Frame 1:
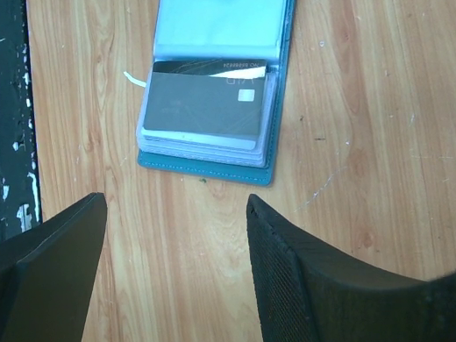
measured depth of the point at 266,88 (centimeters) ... 25.7
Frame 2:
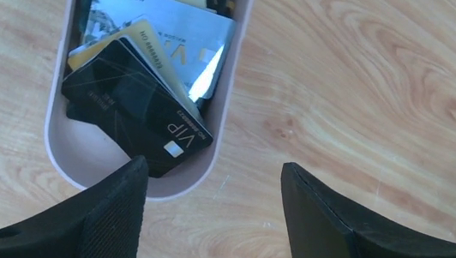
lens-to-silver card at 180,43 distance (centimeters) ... 23.0
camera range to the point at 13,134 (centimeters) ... 23.2
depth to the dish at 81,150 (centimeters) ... 24.1
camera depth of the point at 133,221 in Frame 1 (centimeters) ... 29.9
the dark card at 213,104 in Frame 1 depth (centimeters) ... 26.3
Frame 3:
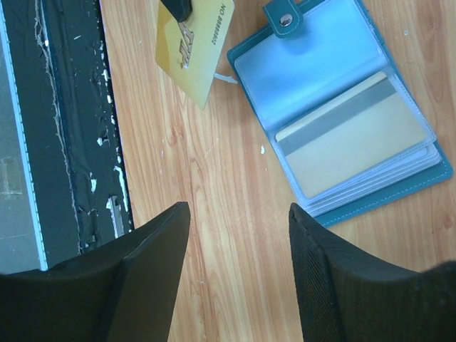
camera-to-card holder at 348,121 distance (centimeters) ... 20.4
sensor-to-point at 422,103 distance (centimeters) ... 20.0
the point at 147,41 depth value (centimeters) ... 27.8
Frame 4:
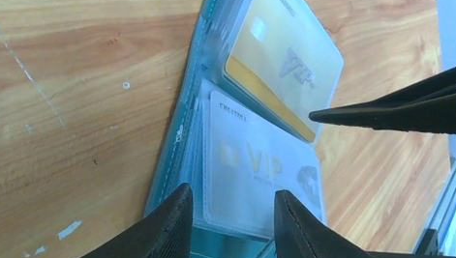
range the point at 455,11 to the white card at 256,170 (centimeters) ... 56.9
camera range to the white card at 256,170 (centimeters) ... 18.6
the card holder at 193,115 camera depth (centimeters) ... 16.8
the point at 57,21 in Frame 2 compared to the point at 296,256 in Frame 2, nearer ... point at 296,256 in Frame 2
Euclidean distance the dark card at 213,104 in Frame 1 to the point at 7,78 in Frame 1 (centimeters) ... 21.4
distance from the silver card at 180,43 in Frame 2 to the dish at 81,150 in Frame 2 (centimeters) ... 9.6
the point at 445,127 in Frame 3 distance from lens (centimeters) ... 19.6
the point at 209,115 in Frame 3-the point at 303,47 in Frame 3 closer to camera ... point at 303,47 in Frame 3
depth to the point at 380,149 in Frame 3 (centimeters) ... 19.3
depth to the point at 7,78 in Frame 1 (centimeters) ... 33.2
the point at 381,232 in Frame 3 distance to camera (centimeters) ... 21.6
